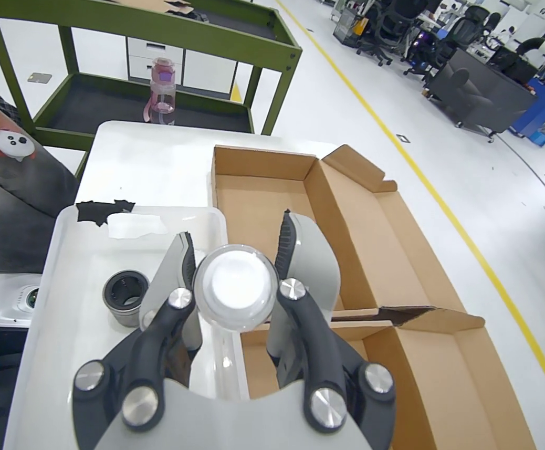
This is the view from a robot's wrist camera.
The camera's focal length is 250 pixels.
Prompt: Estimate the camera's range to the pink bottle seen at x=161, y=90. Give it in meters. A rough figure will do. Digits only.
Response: 0.73

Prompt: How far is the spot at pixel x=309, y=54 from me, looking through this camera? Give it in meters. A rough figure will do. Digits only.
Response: 3.08

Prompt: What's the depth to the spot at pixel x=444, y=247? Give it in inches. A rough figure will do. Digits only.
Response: 64

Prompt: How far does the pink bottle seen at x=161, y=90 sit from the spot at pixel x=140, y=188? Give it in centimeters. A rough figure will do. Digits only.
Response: 46

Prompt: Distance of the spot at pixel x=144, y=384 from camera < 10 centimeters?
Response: yes

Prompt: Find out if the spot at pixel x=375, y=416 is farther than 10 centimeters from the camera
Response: no

